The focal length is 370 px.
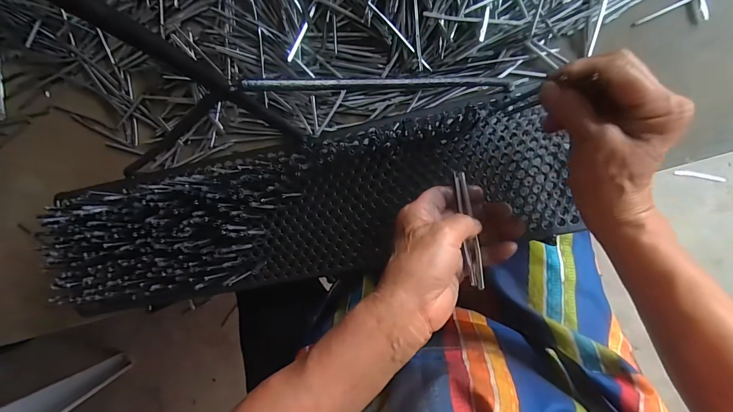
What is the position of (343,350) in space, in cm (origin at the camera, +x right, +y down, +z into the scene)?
(-1.6, 10.2, 25.8)

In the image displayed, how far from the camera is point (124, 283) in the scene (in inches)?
14.72

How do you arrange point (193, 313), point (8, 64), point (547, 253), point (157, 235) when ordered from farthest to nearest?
point (193, 313) > point (8, 64) > point (547, 253) > point (157, 235)

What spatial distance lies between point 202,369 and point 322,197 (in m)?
0.96

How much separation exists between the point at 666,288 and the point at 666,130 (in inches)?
4.26

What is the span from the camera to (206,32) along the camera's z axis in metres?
0.48

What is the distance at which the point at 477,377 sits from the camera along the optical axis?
0.28 meters

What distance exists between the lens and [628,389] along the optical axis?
35.6 cm

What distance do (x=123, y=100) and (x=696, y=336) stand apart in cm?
66.1

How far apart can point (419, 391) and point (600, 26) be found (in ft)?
1.40

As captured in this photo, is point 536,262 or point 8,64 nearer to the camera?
point 536,262

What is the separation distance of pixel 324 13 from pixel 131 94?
29.5 cm

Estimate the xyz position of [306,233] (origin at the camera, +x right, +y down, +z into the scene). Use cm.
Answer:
(-6.3, 2.8, 38.2)

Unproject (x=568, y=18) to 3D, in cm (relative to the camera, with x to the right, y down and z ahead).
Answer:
(22.7, -21.1, 41.0)

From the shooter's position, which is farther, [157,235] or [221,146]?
[221,146]

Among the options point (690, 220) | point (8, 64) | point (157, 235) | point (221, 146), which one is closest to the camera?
point (157, 235)

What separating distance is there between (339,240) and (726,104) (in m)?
0.44

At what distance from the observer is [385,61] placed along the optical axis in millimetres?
446

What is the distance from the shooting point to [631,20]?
40.5 cm

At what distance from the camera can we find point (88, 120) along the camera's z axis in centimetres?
52.4

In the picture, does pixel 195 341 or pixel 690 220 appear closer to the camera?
pixel 690 220

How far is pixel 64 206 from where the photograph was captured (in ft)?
1.28

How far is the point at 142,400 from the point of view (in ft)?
3.60
